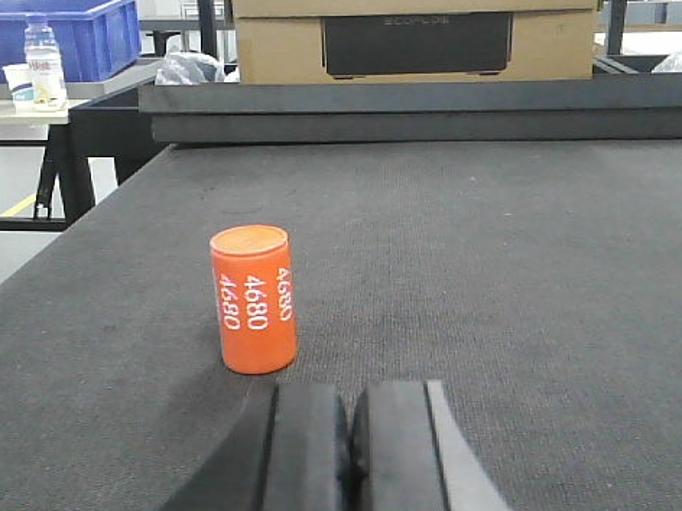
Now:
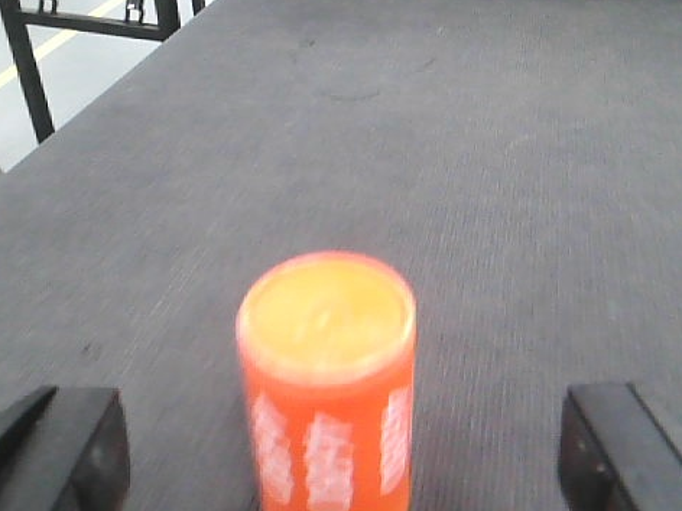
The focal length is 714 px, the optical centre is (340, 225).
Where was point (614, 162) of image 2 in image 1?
[405, 225]
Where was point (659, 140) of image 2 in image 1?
[431, 214]
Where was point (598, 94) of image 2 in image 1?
[397, 197]
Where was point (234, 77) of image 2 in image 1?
[164, 209]
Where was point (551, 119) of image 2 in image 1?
[369, 210]
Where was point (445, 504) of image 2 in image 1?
[314, 350]
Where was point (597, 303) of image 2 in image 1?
[392, 280]
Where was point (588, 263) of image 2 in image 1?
[388, 266]
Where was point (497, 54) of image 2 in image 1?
[335, 183]
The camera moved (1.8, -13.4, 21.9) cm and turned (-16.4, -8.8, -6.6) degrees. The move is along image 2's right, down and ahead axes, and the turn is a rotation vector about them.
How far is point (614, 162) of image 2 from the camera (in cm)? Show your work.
Same point in image 1: (405, 225)
Lens distortion: small
With the camera's turn undone = (405, 225) rotated by (16.4, 8.8, 6.6) degrees = (536, 27)
Parallax in y = 27 - 162 = -135 px
Pixels from centre = 27 - 225 = -198 px
Depth = (focal length * move down - pixels from centre * move ahead) / parallax = (714 * (-13.4) - (-198) * 21.9) / (-135) = (-9567.6 - (-4336.2)) / (-135) = -5231.4 / (-135) = 38.8 cm
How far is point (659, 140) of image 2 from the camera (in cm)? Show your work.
Same point in image 1: (431, 214)
Lens distortion: small
With the camera's turn undone = (431, 214) rotated by (16.4, 8.8, 6.6) degrees = (566, 17)
Parallax in y = 17 - 140 = -123 px
Pixels from centre = 17 - 225 = -208 px
Depth = (focal length * move down - pixels from centre * move ahead) / parallax = (714 * (-13.4) - (-208) * 21.9) / (-123) = (-9567.6 - (-4555.2)) / (-123) = -5012.4 / (-123) = 40.8 cm
